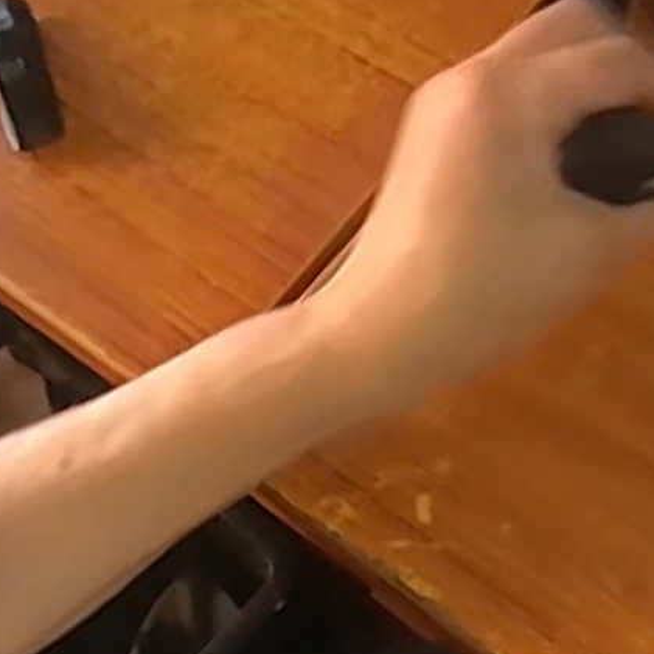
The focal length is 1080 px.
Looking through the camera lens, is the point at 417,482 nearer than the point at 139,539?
No

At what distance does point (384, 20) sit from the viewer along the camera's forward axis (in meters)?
0.455

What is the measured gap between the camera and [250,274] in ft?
1.310

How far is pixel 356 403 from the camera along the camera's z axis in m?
0.309

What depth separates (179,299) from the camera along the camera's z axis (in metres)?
0.396

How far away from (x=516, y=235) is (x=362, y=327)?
0.164ft

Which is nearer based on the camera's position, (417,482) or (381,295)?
(381,295)

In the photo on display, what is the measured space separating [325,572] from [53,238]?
0.992 ft

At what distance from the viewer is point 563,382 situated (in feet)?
1.211

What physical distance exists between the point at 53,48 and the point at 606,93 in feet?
0.805

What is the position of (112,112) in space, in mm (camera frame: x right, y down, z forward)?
(-84, -84, 441)

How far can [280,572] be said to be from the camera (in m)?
0.641

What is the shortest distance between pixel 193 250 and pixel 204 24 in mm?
108

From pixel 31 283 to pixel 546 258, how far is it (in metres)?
0.202

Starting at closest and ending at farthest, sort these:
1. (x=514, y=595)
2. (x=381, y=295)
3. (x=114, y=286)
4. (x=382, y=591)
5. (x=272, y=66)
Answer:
(x=381, y=295)
(x=514, y=595)
(x=114, y=286)
(x=272, y=66)
(x=382, y=591)

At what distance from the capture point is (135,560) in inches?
12.56

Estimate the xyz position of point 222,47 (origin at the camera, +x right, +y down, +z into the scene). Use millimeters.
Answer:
(-41, -112, 450)

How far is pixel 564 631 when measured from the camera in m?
0.330

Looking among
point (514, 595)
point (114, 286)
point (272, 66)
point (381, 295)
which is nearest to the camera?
point (381, 295)

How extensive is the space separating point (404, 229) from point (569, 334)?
97 mm

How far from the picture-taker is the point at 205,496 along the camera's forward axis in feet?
1.033

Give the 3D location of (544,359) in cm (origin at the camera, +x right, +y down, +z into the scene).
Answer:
(7.6, 1.2, 37.4)

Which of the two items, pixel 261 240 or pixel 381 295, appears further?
pixel 261 240
